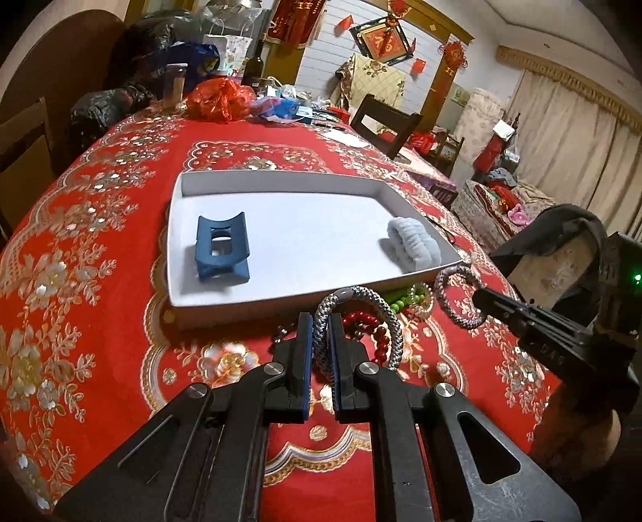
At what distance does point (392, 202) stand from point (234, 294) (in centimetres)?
31.7

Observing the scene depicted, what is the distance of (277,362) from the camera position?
0.082 metres

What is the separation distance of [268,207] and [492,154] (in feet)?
11.594

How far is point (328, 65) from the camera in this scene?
211.2 centimetres

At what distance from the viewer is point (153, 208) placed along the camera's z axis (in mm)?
261

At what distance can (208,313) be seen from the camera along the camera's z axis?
164mm

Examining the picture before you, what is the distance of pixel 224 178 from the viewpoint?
0.303 m

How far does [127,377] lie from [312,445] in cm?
14.1

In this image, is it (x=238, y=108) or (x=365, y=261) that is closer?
(x=365, y=261)

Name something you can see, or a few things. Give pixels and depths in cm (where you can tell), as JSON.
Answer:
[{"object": "pale blue scrunchie", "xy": [413, 241], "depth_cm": 29.4}, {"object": "grey-white braided bracelet", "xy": [387, 317]}]

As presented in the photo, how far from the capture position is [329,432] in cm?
14.6

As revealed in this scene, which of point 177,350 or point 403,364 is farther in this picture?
point 403,364

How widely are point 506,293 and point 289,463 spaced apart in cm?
42.6

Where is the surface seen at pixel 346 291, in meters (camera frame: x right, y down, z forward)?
(0.016, 0.015, 0.134)

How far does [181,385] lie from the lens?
0.140 metres

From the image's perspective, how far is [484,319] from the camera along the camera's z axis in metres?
0.177

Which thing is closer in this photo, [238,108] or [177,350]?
[177,350]

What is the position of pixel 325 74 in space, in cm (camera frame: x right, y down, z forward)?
(9.6, -213.1, 219.5)
